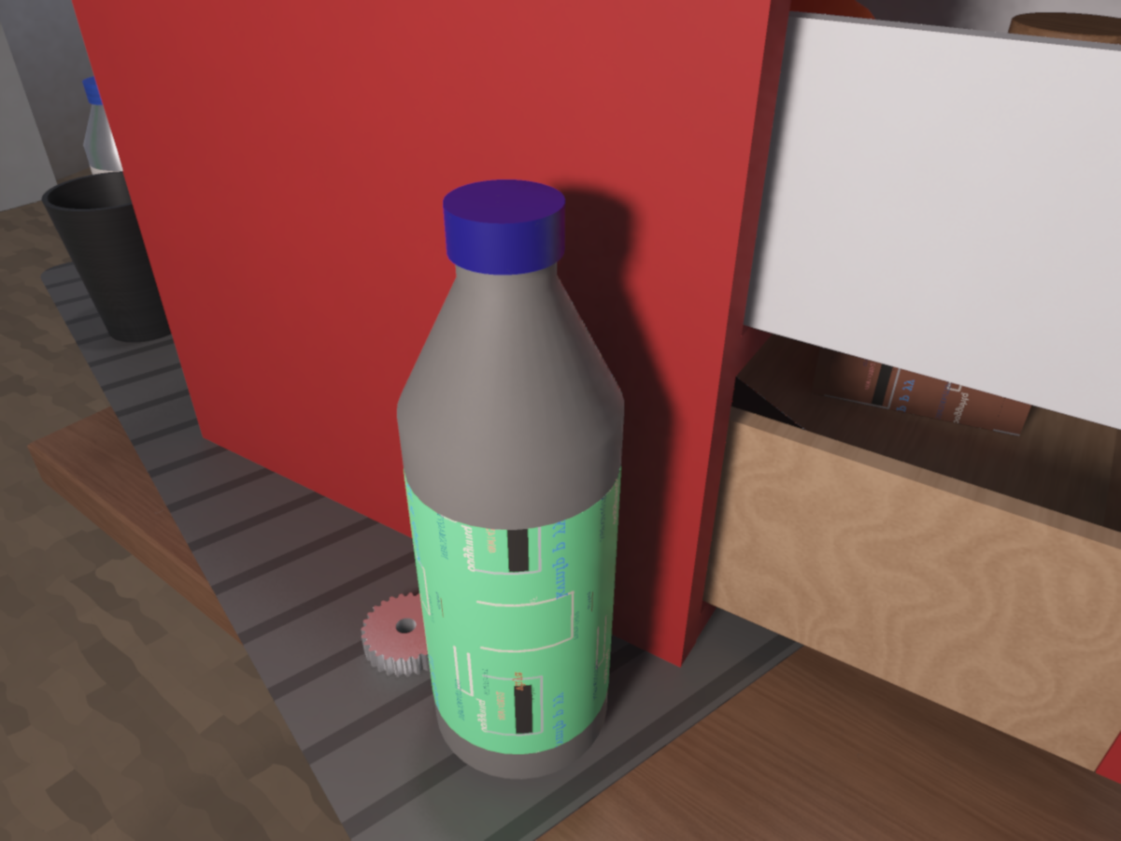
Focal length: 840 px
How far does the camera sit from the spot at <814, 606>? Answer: 12.2in
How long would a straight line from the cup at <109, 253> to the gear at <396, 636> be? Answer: 12.6in
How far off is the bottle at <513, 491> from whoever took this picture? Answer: 8.5in
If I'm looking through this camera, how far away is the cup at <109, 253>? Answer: 19.6in
